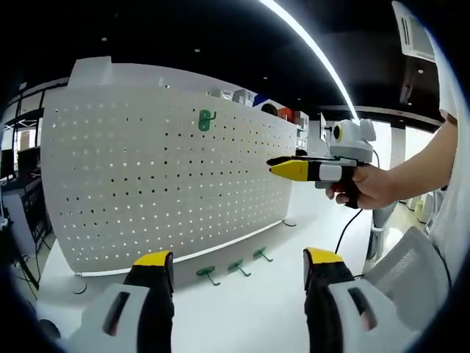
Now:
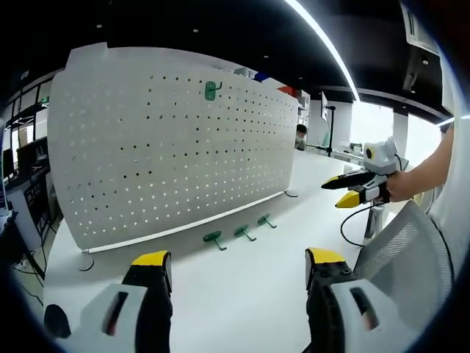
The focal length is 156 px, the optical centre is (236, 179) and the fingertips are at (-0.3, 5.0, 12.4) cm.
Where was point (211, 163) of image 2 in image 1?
[205, 196]
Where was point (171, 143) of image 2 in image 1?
[164, 175]
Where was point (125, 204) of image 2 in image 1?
[117, 235]
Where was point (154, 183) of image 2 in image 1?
[146, 216]
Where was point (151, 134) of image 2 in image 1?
[144, 166]
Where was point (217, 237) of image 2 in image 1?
[211, 271]
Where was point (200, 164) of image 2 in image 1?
[193, 197]
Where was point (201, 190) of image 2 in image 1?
[195, 223]
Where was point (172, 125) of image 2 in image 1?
[165, 156]
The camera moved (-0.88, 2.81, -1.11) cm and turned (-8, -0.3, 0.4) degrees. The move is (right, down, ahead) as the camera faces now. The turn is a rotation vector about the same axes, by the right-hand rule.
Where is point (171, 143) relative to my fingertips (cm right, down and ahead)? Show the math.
Same point in image 1: (164, 175)
Lens distortion: too large to triangulate
Depth by eye ≈ 27.6 cm
Right of the camera ≈ -12.6 cm
Down from the camera ≈ -7.1 cm
From the fingertips = (right, down, depth) - fingertips = (-12.6, -7.1, 27.6) - (-0.3, 5.0, 12.4) = (-12.3, -12.1, 15.2) cm
Between the fingers? no
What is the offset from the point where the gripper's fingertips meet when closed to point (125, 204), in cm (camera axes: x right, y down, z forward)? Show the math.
Same point in image 1: (117, 235)
Lens distortion: too large to triangulate
Depth by eye ≈ 24.4 cm
Right of the camera ≈ -21.8 cm
Down from the camera ≈ 4.7 cm
From the fingertips = (right, down, depth) - fingertips = (-21.8, 4.7, 24.4) - (-0.3, 5.0, 12.4) = (-21.5, -0.3, 12.0) cm
Between the fingers? no
